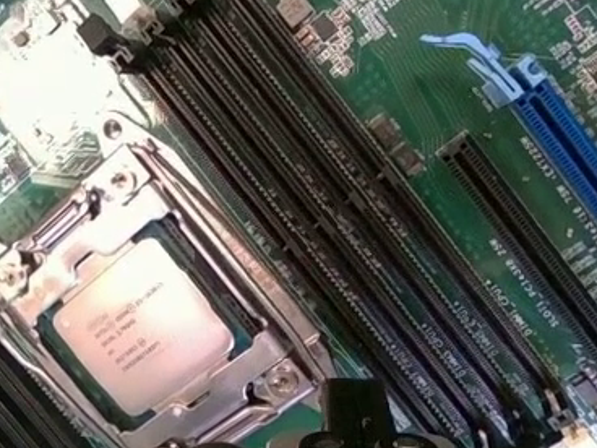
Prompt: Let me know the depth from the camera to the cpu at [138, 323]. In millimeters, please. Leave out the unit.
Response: 174

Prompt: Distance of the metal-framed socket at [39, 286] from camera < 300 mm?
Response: yes

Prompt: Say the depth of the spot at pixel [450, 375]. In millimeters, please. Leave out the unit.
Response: 164

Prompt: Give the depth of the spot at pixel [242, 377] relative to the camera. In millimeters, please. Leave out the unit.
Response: 173

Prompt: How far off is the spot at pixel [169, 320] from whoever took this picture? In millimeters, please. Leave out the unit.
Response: 172

